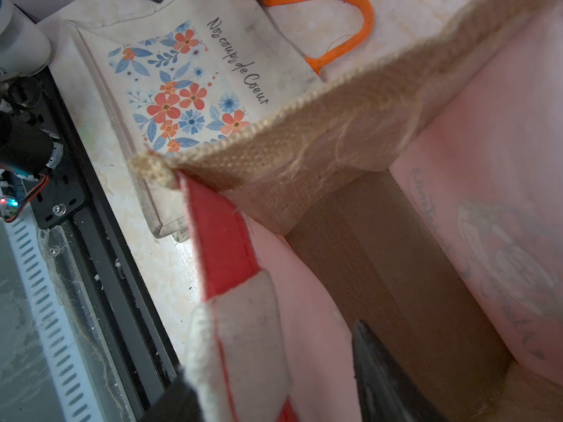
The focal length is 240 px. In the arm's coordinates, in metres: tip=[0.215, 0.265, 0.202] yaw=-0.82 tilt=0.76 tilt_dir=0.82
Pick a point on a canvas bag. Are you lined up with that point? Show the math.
Canvas bag: at (487, 385)
Where the gripper would land, going straight down: (302, 300)
Gap right in the image ≈ 0.189 m
Gap up in the image ≈ -0.076 m
Image right, in the arm's axes = (cos(yaw), sin(yaw)) = (cos(-0.82), sin(-0.82)) = (0.682, -0.731)
Image up, in the arm's axes = (-sin(yaw), cos(yaw)) = (0.731, 0.682)
Move = gap right × image right + gap up × image up = 0.189 × (0.682, -0.731) + (-0.076) × (0.731, 0.682) = (0.073, -0.190) m
New position = tip + move = (0.215, 0.265) + (0.073, -0.190) = (0.288, 0.075) m
Length of the move = √(0.073² + (-0.190)²) = 0.204 m
Lined up (within 0.02 m)? 0.204 ≥ 0.02, so no
